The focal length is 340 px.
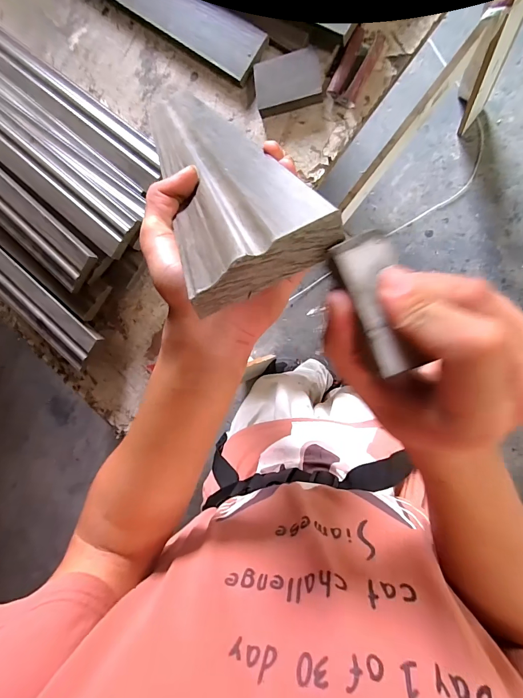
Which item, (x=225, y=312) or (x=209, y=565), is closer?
(x=225, y=312)

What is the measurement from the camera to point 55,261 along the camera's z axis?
58.6cm

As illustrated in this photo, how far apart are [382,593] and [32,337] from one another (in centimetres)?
78.4

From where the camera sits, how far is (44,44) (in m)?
0.679

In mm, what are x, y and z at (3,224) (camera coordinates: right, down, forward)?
(-460, -223, 613)

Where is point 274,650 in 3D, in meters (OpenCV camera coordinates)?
(0.008, 0.170, 0.193)

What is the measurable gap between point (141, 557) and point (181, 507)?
2.00 inches

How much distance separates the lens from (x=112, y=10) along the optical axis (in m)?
0.630

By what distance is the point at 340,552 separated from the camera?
0.255m

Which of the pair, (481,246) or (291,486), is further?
(481,246)

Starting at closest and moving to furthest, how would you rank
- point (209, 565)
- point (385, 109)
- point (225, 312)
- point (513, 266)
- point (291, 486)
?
point (225, 312) → point (209, 565) → point (291, 486) → point (513, 266) → point (385, 109)

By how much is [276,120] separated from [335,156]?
11.7 cm

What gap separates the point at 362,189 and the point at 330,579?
84.1 centimetres

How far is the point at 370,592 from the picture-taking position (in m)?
0.222

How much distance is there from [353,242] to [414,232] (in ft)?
4.381

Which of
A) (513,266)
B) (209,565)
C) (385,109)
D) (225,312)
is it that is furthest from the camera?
(385,109)

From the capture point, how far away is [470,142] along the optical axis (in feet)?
4.057

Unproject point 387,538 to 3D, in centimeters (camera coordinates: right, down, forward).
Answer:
(9.8, 14.7, 26.6)

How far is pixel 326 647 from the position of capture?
0.631ft

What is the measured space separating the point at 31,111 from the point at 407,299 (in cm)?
81.1

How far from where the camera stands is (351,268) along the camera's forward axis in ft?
0.475

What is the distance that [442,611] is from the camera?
0.209m
